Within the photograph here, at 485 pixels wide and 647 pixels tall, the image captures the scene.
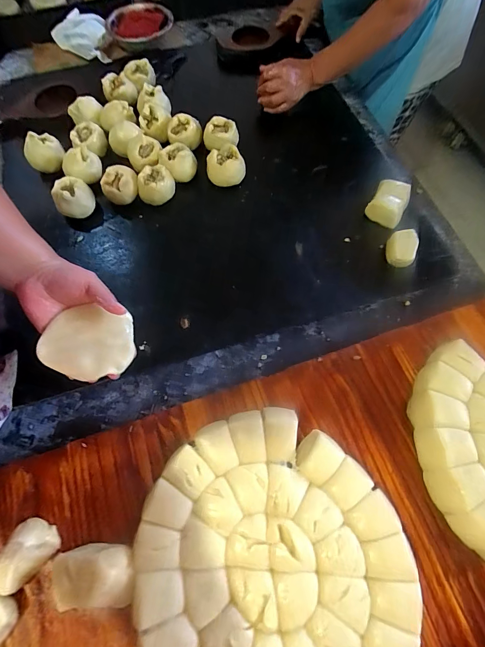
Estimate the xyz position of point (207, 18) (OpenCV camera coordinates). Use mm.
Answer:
(-103, -894, 930)

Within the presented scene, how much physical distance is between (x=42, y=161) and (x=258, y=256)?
0.517m

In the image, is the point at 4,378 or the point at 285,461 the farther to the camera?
the point at 4,378

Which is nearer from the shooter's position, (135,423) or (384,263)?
(135,423)

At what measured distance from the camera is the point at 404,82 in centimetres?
89.0

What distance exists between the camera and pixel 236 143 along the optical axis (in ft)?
2.261

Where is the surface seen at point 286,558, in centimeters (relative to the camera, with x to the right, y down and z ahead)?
(4.9, 26.5, 35.8)

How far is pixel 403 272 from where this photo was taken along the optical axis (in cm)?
61.6

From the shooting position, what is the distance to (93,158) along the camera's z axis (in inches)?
26.81

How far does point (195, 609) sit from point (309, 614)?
0.403 ft

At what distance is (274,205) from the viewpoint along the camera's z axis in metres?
0.671

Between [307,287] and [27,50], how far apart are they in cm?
107.5

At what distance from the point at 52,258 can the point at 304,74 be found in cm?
72.7

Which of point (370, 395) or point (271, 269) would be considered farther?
point (271, 269)

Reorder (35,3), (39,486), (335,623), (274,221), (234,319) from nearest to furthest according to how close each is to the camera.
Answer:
(335,623) → (39,486) → (234,319) → (274,221) → (35,3)

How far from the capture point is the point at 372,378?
19.46 inches

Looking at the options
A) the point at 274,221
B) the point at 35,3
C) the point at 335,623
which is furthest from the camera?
the point at 35,3

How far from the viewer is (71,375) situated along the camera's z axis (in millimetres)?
386

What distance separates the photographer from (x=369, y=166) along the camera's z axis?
73.3cm

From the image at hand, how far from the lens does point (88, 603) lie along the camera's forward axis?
1.103 feet

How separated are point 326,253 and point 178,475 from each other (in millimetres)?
466

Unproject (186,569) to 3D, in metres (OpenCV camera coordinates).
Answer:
(-0.062, 0.277, 0.356)

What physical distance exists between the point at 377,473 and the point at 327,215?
0.494 m
